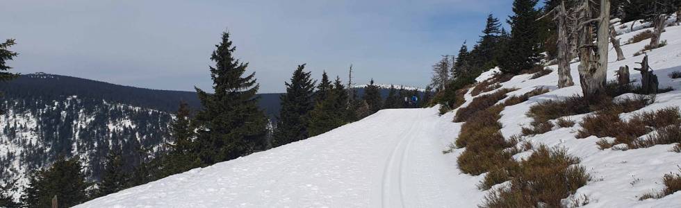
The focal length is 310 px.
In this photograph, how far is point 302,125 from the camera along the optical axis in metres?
41.4

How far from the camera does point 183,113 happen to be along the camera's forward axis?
28516 millimetres

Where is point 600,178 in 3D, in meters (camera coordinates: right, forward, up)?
(4.07, 4.82, -1.17)

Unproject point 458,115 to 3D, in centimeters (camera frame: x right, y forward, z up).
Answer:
(675, 1764, -66)

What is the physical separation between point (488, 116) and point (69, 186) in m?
57.7

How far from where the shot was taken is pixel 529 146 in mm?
7801

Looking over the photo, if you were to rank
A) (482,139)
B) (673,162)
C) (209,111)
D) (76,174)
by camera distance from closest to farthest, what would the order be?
(673,162), (482,139), (209,111), (76,174)

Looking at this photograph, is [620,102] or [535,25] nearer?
[620,102]

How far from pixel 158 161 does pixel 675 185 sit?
46.1 meters

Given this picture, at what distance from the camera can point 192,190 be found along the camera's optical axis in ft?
22.1

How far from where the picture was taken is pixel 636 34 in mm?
27547

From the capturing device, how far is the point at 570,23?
59.3 ft

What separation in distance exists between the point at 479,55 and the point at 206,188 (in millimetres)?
72663

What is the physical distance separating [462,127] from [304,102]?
30877 millimetres

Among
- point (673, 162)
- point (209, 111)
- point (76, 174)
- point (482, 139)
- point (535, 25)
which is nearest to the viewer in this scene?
point (673, 162)

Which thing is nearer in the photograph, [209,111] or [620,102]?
[620,102]

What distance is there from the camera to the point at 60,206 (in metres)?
43.2

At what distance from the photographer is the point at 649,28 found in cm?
2817

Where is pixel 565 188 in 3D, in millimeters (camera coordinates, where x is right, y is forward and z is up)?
(3556, 4867, -1335)

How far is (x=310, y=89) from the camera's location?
4353 cm

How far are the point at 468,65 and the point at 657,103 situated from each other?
67.2 meters

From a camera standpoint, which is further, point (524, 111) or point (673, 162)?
point (524, 111)

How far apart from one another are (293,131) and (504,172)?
36.1 m
